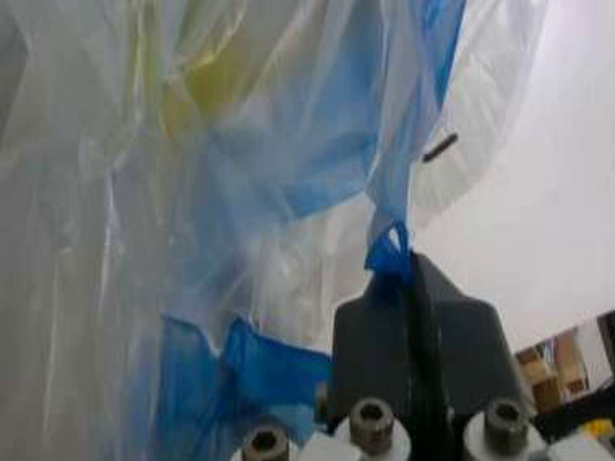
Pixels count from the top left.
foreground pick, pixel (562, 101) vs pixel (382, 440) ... Pixel (382, 440).
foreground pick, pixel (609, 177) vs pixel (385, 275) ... Pixel (385, 275).
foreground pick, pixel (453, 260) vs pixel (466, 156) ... Pixel (466, 156).
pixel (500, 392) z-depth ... 9 cm.
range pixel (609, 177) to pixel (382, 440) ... 45 cm.
